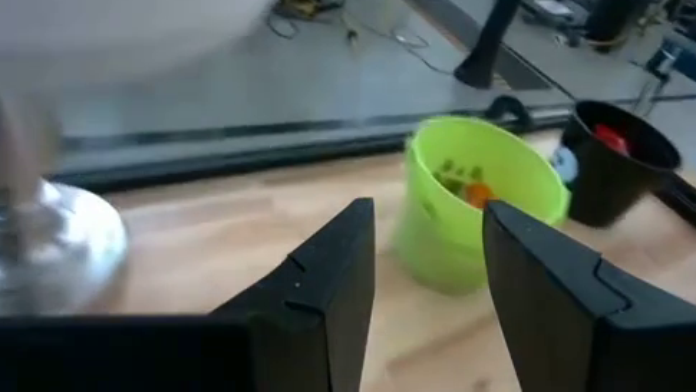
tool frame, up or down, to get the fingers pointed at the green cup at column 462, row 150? down
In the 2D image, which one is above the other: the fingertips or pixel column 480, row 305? the fingertips
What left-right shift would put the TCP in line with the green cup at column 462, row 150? 6.7 centimeters to the right
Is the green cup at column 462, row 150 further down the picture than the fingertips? no
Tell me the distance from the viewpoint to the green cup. ~49.3 centimeters
